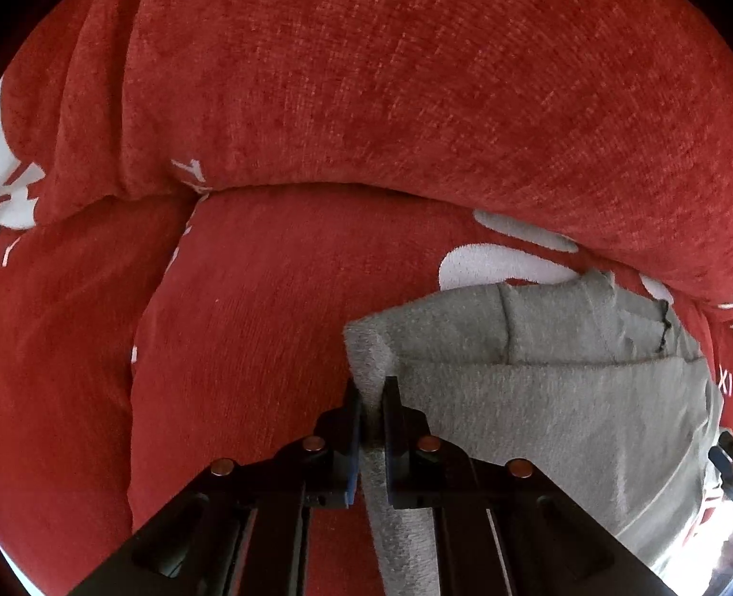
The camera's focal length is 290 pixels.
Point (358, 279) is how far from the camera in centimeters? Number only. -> 18.7
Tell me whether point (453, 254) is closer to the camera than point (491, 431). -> no
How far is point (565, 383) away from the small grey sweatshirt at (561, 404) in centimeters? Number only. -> 1.5
